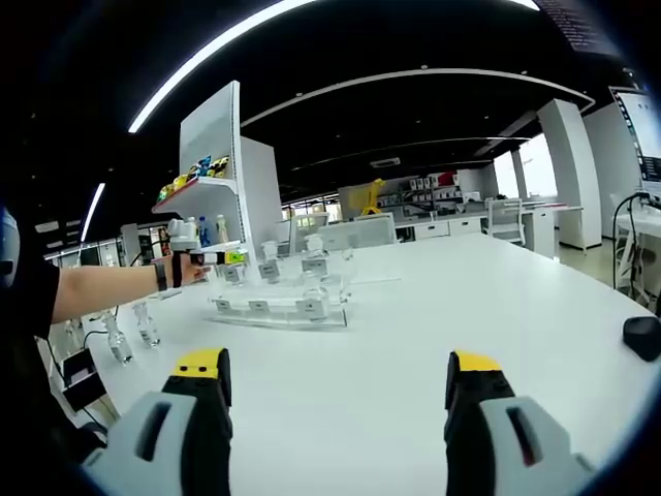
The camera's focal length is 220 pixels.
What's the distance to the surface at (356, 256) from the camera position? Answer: Measured from the camera, the surface at (356, 256) is 0.993 m away.
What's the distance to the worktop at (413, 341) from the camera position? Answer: Measured from the camera, the worktop at (413, 341) is 0.270 m away.
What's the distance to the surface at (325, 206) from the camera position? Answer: Measured from the camera, the surface at (325, 206) is 5.819 m away.
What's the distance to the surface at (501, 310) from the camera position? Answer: Measured from the camera, the surface at (501, 310) is 0.273 m away.
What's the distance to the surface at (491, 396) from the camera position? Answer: Measured from the camera, the surface at (491, 396) is 0.055 m away.
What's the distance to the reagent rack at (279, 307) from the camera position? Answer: Measured from the camera, the reagent rack at (279, 307) is 0.389 m away.
